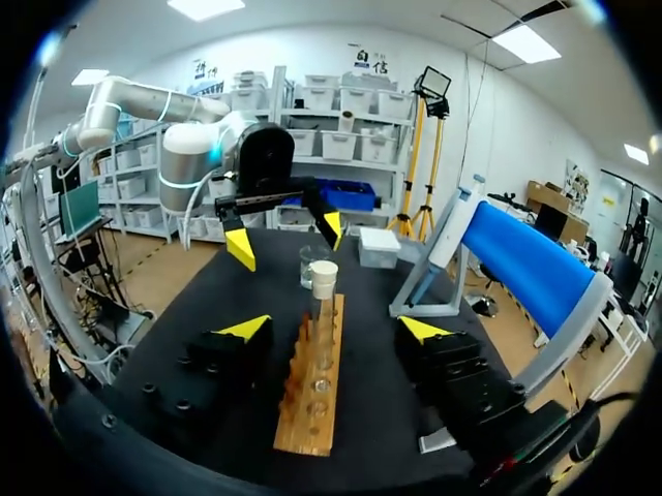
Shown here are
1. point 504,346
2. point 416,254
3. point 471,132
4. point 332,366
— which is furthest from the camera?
point 471,132

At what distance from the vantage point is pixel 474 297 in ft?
5.454

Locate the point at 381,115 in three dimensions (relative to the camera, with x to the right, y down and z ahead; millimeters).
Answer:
(380, -1062, 1582)

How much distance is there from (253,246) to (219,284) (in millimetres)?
213

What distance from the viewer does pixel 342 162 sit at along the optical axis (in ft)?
5.660

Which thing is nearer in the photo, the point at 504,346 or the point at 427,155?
the point at 504,346

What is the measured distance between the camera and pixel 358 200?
5.935ft

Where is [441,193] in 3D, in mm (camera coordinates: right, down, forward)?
(1240, -568, 2318)

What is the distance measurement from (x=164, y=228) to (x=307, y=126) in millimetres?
2029

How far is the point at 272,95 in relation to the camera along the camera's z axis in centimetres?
149.3

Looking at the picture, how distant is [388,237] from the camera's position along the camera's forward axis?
24.74 inches

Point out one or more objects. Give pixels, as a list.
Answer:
- beaker (305,264)

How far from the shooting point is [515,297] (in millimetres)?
163

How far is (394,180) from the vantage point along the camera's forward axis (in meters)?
2.205

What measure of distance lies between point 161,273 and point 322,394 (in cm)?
215.0

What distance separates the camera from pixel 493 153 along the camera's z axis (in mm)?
2071

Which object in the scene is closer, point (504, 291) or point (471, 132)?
point (504, 291)

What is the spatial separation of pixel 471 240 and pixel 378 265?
346mm
